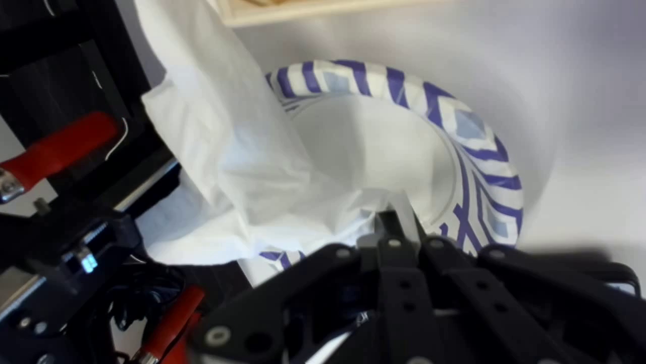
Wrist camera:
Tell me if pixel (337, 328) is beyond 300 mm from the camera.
nope
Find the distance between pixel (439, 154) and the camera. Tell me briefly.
Around 185 mm.
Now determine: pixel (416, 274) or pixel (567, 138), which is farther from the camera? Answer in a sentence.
Pixel (567, 138) lies farther out.
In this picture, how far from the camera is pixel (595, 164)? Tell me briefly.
Maybe 161 mm.
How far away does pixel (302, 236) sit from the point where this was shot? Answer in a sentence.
I'd say 169 mm.
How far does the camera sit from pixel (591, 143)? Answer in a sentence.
It's 157 mm away.
